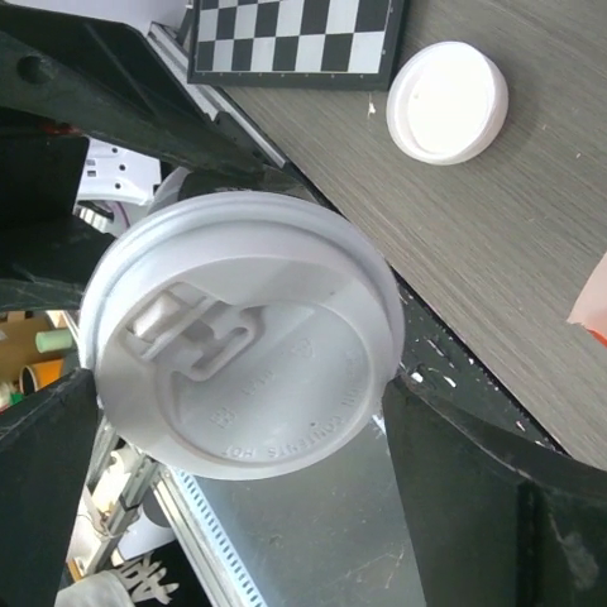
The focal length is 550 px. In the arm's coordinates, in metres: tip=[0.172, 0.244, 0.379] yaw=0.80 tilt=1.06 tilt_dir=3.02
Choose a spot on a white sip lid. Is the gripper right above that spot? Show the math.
White sip lid: at (240, 315)
Spot straight below the gripper: (240, 376)
Gap right in the picture ≈ 0.012 m
Gap up in the picture ≈ 0.019 m
Picture right, in the arm's axes = (cos(yaw), sin(yaw)) = (cos(0.80), sin(0.80)) = (0.697, 0.717)
Picture up, in the arm's axes = (-sin(yaw), cos(yaw)) = (-0.717, 0.697)
Move = gap right · picture right + gap up · picture up = 0.012 · (0.697, 0.717) + 0.019 · (-0.717, 0.697) = (-0.005, 0.022) m
Goal = tip + move = (0.172, 0.244) + (-0.005, 0.022) = (0.167, 0.266) m
Length of the move = √((-0.005)² + 0.022²) = 0.023 m
Lined up (within 0.02 m)? 0.023 ≥ 0.02, so no
